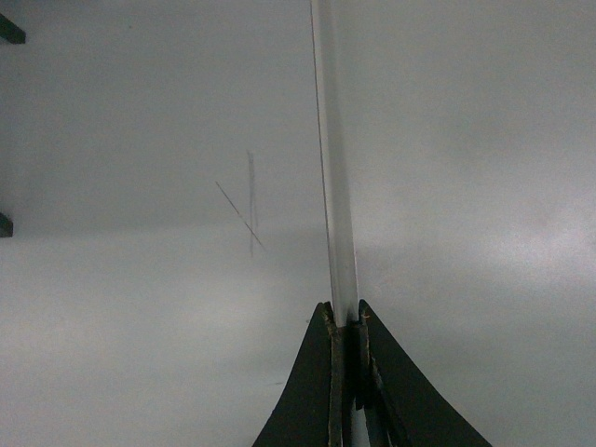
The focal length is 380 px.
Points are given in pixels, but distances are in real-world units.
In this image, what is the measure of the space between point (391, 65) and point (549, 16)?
0.056m

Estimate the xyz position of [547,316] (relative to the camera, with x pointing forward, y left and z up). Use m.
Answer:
(0.108, -0.070, -0.025)

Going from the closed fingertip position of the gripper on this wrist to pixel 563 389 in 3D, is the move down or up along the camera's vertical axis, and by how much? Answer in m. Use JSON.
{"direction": "down", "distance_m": 0.023}

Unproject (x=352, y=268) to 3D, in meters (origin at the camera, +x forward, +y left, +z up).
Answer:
(0.114, -0.014, -0.012)

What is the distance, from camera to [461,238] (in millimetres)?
111

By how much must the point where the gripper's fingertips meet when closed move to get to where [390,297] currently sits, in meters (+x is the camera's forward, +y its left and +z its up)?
(0.008, -0.016, 0.003)

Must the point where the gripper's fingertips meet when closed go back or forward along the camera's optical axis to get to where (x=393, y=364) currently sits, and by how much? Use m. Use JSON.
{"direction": "back", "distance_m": 0.025}

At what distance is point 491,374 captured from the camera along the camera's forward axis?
4.15 inches

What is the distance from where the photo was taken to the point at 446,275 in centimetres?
10.9

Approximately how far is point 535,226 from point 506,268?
0.053 ft

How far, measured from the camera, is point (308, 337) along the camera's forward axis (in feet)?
0.270

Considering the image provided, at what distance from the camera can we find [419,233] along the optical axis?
111mm

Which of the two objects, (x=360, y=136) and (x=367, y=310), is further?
(x=360, y=136)

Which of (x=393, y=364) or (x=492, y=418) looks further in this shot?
(x=492, y=418)

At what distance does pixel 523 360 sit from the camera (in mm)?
105

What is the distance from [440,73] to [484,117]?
0.020 metres

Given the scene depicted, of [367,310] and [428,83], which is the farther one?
[428,83]

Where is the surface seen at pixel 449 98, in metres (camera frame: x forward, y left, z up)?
(0.118, -0.045, 0.042)

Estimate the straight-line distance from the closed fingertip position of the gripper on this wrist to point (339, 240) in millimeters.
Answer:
26

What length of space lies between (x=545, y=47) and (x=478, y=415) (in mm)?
117

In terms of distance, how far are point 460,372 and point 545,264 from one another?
4.1 cm

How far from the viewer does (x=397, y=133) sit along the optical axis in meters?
0.116

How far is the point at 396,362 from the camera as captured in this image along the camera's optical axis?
7.5 centimetres

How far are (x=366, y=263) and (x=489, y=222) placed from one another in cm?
3.9

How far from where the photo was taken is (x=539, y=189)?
0.373ft
